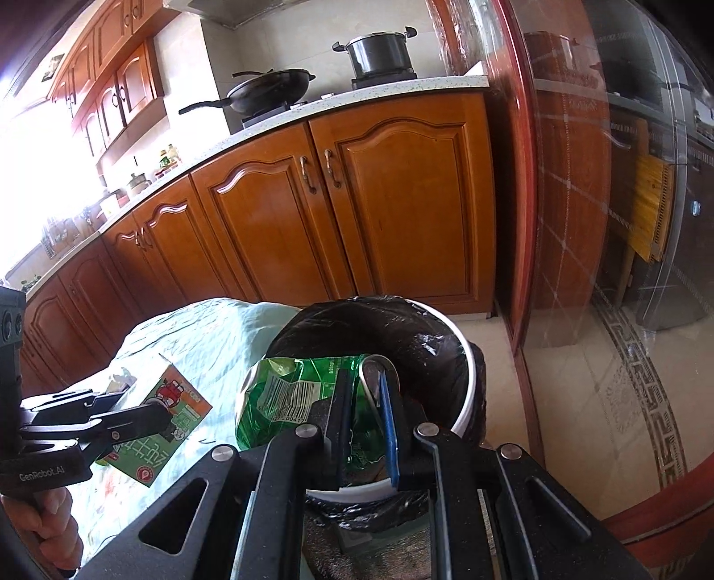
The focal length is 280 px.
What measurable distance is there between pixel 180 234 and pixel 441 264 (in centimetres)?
96.5

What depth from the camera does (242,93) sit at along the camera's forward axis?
0.66 m

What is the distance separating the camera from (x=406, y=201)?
0.69m

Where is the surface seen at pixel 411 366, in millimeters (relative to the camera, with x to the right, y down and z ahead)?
(55, 67, 301)

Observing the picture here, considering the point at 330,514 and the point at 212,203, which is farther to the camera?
the point at 212,203

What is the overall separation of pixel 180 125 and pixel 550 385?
1.64m

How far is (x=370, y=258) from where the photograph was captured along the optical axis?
0.83 meters

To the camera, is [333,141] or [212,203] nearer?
[333,141]

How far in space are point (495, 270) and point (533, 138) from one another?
450 millimetres

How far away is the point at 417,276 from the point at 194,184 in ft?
2.64

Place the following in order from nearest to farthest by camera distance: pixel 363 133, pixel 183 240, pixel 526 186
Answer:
pixel 526 186
pixel 363 133
pixel 183 240

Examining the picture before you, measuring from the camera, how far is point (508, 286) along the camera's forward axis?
820 mm

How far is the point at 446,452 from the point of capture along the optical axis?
6.8 centimetres

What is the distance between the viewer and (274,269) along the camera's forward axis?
2.984 feet

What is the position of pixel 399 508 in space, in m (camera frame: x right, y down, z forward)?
(0.023, 0.130, 0.141)

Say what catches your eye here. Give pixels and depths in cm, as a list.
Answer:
- bin [464, 348]: 20.8 cm
- carton [168, 424]: 11.5 cm
- crushed green can [290, 391]: 13.2 cm

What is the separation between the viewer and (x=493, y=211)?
65.4 centimetres

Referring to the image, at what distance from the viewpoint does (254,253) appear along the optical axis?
881mm
